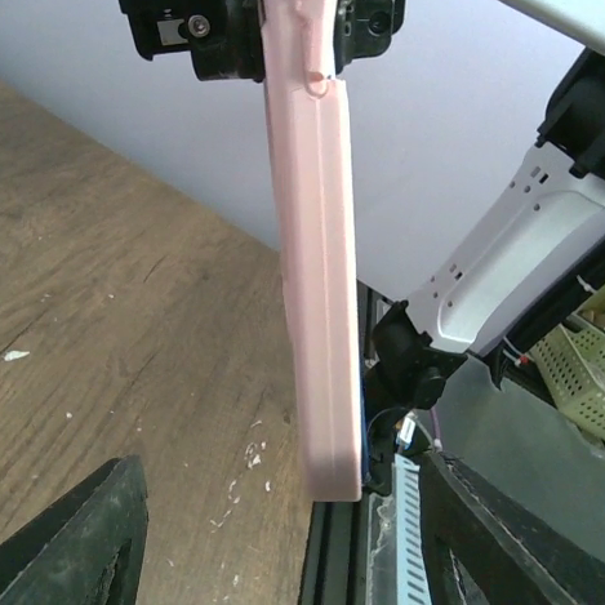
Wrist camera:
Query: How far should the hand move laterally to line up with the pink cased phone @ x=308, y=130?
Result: Right 5 millimeters.
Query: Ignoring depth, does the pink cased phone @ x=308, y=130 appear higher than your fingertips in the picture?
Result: Yes.
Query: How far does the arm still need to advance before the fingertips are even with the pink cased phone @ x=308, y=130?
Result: 20 millimeters.
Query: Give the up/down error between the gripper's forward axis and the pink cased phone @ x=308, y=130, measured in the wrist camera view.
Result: Up 61 millimeters.
